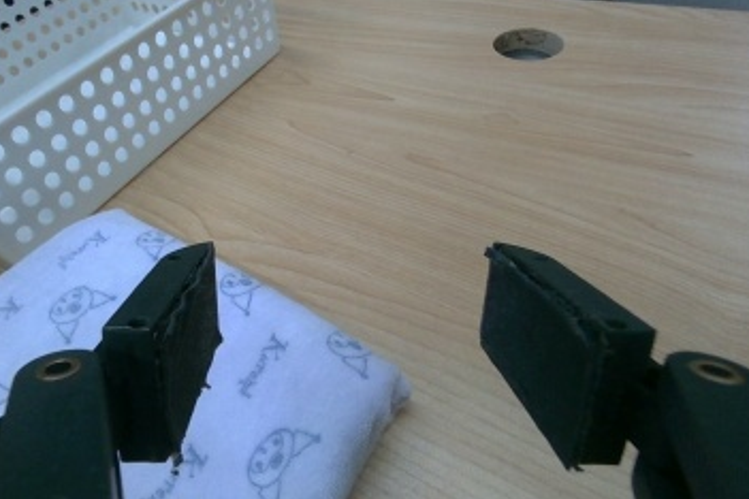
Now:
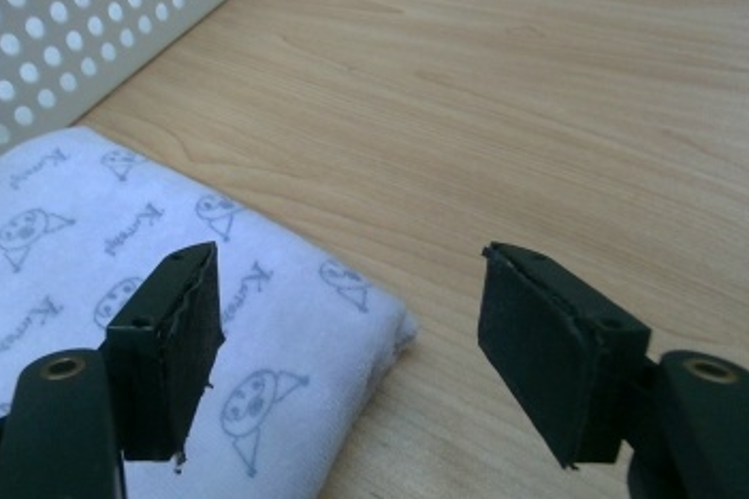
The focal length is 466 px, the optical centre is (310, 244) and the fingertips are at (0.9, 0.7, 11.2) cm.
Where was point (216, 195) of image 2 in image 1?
[236, 272]
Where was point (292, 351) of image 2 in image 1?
[306, 412]
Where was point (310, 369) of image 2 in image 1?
[321, 428]
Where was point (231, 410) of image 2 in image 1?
[255, 464]
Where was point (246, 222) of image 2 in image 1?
[263, 298]
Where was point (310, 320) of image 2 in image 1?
[320, 386]
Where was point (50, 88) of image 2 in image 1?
[89, 175]
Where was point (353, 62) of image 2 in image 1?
[351, 146]
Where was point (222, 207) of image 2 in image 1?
[243, 284]
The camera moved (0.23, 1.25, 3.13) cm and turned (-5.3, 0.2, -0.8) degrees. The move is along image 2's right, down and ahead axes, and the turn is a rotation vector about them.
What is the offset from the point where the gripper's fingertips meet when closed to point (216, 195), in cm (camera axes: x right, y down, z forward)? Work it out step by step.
Match in image 1: (236, 272)
Lens distortion: small
Corrected for the turn = (236, 272) rotated by (5.3, -0.2, 0.8) degrees = (234, 228)
Shift in y = 228 - 195 = 33 px
Pixels from centre = 228 - 244 = -16 px
Depth = (focal length · move down - pixels from centre · move ahead) / shift = (466 · 1.25 - (-16) · 3.13) / 33 = (582.5 - (-50.08)) / 33 = 632.58 / 33 = 19.2 cm
Right of the camera = (x - centre x) · depth / focal length = (216 - 310) · 19.2 / 466 = -3.9 cm
Down from the camera = (y - centre y) · depth / focal length = (195 - 244) · 19.2 / 466 = -2.0 cm
Offset = (right, down, depth) - fingertips = (-3.9, -2.0, 19.2) - (0.9, 0.7, 11.2) = (-4.8, -2.7, 8.0) cm
Would the fingertips close on that exact spot? no
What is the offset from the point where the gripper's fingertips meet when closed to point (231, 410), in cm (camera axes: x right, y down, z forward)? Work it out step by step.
Match in image 1: (255, 464)
Lens distortion: small
Corrected for the turn = (255, 464) rotated by (5.3, -0.2, 0.8) degrees = (253, 413)
Shift in x = 253 - 231 = 22 px
Pixels from centre = 253 - 310 = -57 px
Depth = (focal length · move right - pixels from centre · move ahead) / shift = (466 · 0.23 - (-57) · 3.13) / 22 = (107.18 - (-178.41)) / 22 = 285.59 / 22 = 13.0 cm
Right of the camera = (x - centre x) · depth / focal length = (231 - 310) · 13.0 / 466 = -2.2 cm
Down from the camera = (y - centre y) · depth / focal length = (410 - 244) · 13.0 / 466 = 4.6 cm
Offset = (right, down, depth) - fingertips = (-2.2, 4.6, 13.0) - (0.9, 0.7, 11.2) = (-3.1, 3.9, 1.8) cm
Would the fingertips close on that exact spot? no
